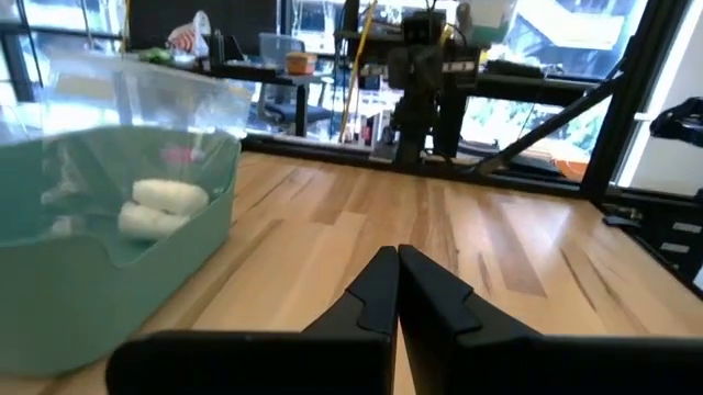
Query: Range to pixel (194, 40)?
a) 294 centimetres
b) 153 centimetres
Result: a
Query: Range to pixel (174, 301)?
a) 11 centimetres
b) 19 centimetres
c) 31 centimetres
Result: c
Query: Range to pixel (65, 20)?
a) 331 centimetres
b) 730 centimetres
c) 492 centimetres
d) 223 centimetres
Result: a
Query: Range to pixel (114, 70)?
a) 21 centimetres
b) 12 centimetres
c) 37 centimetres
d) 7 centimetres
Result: c
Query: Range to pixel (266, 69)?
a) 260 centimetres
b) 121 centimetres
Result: a
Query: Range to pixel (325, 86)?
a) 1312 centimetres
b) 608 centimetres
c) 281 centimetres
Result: c
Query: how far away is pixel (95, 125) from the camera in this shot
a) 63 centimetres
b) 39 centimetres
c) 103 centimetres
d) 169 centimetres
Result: b
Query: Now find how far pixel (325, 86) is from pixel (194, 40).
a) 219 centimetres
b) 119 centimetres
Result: b
